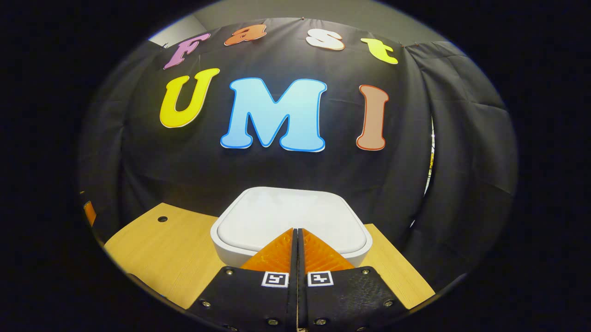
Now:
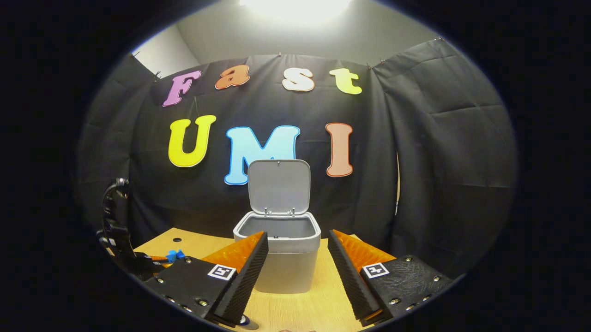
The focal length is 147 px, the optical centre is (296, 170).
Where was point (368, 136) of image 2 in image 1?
[403, 110]
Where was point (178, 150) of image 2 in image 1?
[171, 108]
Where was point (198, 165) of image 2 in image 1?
[191, 125]
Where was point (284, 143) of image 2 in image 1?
[305, 98]
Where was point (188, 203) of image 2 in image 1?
[177, 173]
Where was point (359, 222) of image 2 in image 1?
[380, 210]
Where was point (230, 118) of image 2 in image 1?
[237, 70]
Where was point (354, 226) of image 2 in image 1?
[374, 213]
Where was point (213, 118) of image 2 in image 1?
[216, 71]
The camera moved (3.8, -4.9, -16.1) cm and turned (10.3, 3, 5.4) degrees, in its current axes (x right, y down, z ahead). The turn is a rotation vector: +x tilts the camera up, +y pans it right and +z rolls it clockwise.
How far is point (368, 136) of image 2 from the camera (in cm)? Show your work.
Same point in image 1: (403, 110)
Lens distortion: too large to triangulate
Estimated depth ≈ 71.7 cm
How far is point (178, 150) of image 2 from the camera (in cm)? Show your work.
Same point in image 1: (171, 108)
Lens distortion: too large to triangulate
Estimated depth ≈ 57.5 cm
